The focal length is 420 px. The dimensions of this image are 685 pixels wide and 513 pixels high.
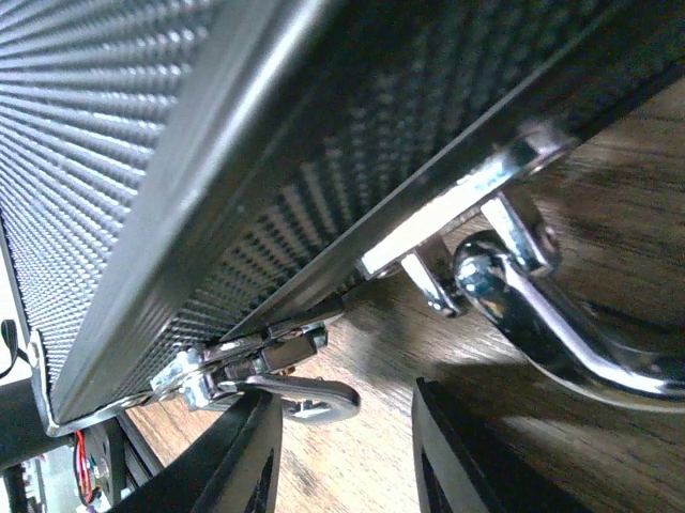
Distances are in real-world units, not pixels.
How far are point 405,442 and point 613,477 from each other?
0.046 metres

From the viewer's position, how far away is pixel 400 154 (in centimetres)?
3.9

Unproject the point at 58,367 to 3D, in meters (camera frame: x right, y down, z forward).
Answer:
(-0.058, 0.023, 0.084)

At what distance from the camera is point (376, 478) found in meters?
0.114

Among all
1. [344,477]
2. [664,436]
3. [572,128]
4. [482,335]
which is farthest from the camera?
[344,477]

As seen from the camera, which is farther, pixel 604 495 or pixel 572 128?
pixel 604 495

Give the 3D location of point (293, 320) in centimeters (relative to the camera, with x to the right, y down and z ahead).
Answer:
(-1.0, 1.3, 8.8)

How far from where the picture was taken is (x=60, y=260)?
2.96 inches

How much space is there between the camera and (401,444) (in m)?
0.106

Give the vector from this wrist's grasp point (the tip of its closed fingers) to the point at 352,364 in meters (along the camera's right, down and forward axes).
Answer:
(0.002, -0.005, 0.019)

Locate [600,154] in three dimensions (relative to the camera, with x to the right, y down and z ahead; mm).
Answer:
(41, -16, 65)

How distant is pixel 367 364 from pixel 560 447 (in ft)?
0.157

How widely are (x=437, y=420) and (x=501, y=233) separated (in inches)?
1.50

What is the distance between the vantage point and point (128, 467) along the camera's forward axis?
29.3cm

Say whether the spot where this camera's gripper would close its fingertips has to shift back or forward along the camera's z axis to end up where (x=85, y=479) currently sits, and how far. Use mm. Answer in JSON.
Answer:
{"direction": "forward", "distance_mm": 218}

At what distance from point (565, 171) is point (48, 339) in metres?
0.107

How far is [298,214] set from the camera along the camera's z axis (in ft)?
0.135

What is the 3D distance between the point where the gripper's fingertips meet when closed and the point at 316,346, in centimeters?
1.5

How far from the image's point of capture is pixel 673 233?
6.0 cm

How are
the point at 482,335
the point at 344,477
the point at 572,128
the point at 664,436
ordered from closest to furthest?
the point at 572,128 < the point at 664,436 < the point at 482,335 < the point at 344,477

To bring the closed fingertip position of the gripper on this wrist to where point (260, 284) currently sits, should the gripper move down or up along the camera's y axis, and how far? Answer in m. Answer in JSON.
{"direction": "up", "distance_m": 0.031}

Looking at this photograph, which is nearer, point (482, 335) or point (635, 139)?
point (635, 139)

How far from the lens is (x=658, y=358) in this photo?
0.193 feet

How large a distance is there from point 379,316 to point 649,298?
0.184 ft

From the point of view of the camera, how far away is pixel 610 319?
68 millimetres

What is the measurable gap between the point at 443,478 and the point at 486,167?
0.174 feet

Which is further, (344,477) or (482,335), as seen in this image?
(344,477)
